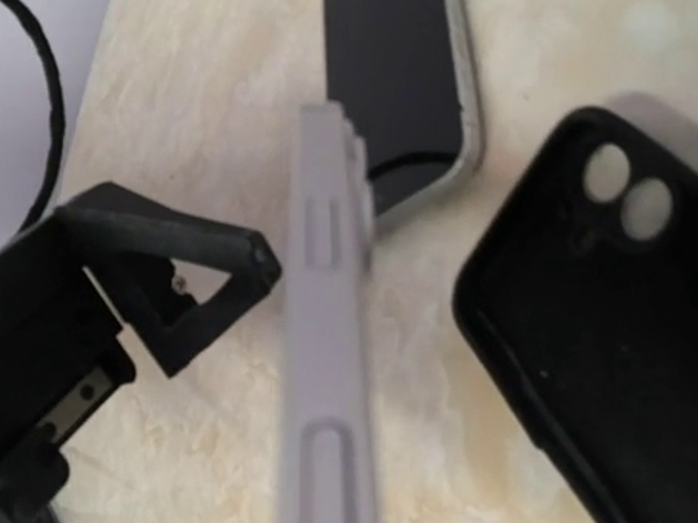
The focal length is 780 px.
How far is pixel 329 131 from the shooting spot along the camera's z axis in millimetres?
114

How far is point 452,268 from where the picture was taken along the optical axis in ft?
0.82

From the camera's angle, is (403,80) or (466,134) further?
(403,80)

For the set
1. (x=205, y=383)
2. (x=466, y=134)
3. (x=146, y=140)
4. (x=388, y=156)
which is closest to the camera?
(x=466, y=134)

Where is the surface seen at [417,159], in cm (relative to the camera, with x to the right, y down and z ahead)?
(2.3, -3.4, 25.9)

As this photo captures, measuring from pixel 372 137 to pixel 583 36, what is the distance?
0.09 meters

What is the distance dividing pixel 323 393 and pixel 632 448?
0.463ft

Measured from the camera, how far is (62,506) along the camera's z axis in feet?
1.71

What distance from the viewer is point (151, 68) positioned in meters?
0.53

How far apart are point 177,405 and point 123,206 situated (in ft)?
0.62

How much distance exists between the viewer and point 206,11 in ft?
1.52

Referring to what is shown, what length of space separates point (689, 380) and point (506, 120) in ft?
0.34

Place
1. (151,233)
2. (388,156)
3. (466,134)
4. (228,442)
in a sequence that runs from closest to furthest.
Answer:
1. (151,233)
2. (466,134)
3. (388,156)
4. (228,442)

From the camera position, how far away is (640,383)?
184 millimetres

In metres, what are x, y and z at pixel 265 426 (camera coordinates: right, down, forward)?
(-0.035, 0.069, 0.323)

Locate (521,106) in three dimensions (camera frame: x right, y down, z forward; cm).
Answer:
(5.4, -4.8, 23.9)

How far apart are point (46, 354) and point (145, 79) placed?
337 mm

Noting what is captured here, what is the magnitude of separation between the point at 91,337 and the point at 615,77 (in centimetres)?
18.1

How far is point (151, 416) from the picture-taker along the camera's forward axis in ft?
1.38

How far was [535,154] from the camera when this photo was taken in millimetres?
219

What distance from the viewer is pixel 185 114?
45.9 cm

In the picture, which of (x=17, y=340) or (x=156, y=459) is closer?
(x=17, y=340)

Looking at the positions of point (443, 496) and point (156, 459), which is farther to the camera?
point (156, 459)
